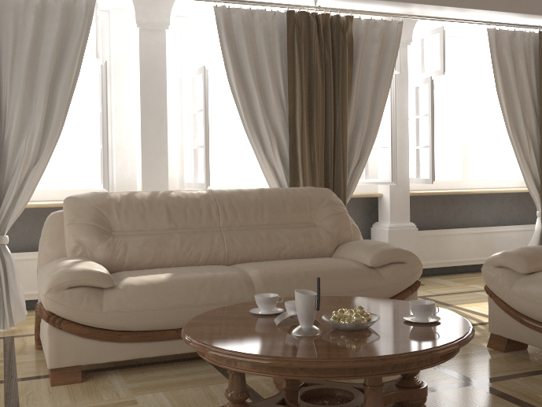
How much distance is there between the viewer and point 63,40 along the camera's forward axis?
4.66 m

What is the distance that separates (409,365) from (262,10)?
3409mm

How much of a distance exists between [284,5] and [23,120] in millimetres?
2009

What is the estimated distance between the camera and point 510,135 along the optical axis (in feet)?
19.7

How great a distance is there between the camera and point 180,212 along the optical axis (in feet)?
13.8

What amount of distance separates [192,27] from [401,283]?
2874 millimetres

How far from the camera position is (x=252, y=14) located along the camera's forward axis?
201 inches

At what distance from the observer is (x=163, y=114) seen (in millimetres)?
5248

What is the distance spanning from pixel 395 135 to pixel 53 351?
3.39 meters

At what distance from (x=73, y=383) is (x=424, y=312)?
174 centimetres

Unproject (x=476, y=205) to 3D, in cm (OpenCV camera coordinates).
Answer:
(200, 2, 674)

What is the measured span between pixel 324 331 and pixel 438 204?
13.7ft

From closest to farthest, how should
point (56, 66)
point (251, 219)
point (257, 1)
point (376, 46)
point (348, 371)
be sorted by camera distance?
point (348, 371) < point (251, 219) < point (56, 66) < point (257, 1) < point (376, 46)

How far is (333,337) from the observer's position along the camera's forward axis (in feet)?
8.43

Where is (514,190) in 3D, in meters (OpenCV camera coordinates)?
(2.33, -0.12, 6.59)

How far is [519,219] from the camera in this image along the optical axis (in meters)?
6.93

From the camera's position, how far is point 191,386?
3326 millimetres

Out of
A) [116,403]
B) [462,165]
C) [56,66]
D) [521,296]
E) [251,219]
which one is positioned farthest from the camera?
[462,165]

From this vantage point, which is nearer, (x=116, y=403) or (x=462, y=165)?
(x=116, y=403)

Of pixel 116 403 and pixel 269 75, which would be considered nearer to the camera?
pixel 116 403

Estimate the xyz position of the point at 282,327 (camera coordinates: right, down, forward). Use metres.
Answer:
(0.05, 0.48, 2.76)

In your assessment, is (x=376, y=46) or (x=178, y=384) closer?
(x=178, y=384)

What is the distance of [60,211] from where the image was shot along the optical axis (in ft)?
13.8
